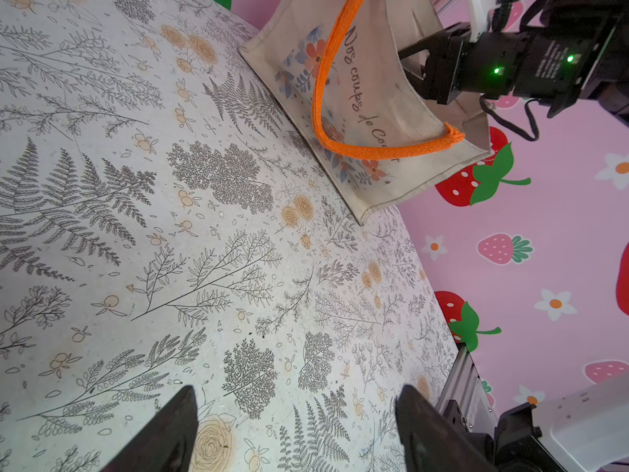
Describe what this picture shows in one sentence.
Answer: A cream fabric tote bag with orange handles and a floral print lies on a surface covered with a white botanical-print cloth, next to a pink strawberry-patterned backdrop, with a black robotic gripper with green lights reaching in at the bag.
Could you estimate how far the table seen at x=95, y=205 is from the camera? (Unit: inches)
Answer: 7.8 inches
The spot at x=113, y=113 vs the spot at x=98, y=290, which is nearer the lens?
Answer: The spot at x=98, y=290
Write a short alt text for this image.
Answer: Robot gripper at a cream tote bag with an orange handle on a plant-patterned tabletop.
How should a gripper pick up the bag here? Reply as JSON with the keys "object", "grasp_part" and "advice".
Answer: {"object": "cream fabric tote bag", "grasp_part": "orange handle", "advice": "Close the jaws around the orange handle and lift slowly, since the fabric is soft and can fold or swing."}
